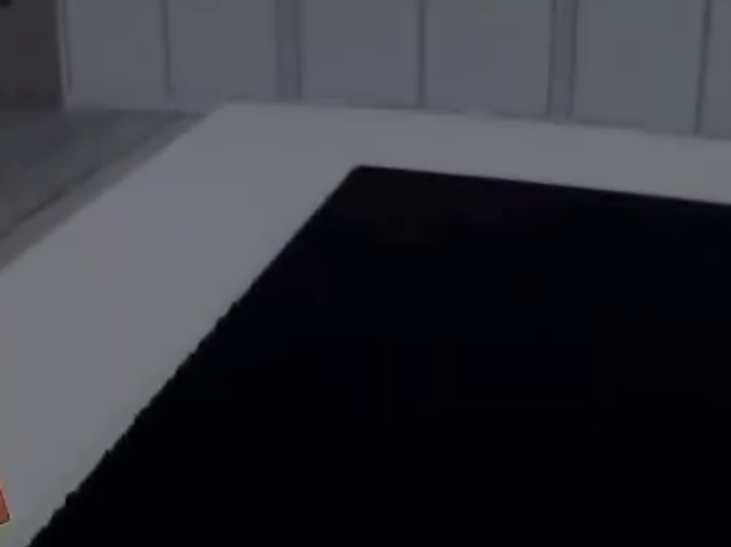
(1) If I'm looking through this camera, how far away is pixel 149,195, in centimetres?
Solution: 88.0 cm
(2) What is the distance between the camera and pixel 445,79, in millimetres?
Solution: 3464 mm
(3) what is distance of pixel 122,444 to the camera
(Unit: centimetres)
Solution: 50.0 cm
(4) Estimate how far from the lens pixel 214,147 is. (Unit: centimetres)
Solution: 101.2 cm
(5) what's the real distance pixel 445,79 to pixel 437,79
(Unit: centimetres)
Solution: 2.6 cm
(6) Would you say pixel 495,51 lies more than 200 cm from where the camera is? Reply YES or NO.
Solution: YES
